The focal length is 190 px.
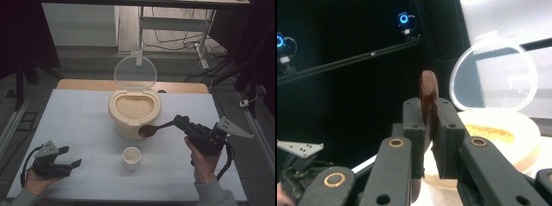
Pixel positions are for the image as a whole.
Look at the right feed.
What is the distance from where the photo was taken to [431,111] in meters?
0.089

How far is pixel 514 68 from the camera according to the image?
11.69 inches

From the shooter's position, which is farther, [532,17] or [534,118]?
[534,118]

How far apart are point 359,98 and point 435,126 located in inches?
49.00

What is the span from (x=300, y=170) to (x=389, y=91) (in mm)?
1064

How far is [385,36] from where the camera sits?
137.5 cm

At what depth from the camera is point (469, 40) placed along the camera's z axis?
1.806 meters

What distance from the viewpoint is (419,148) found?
80 millimetres

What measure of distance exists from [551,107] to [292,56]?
1991mm

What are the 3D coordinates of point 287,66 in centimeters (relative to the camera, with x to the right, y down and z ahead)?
(-70.1, -20.2, 100.5)

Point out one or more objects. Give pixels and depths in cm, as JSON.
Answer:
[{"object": "lid", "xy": [493, 73], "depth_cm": 32.9}]

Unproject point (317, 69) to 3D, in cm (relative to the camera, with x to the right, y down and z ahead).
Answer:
(-57.5, -19.7, 108.9)

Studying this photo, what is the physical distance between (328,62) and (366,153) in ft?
2.196

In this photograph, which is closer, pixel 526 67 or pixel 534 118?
pixel 526 67

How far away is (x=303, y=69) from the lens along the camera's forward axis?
41.36 inches

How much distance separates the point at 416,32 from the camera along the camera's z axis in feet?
5.042

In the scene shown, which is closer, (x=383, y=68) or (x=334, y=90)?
(x=334, y=90)

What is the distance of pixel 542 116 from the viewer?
1.726m
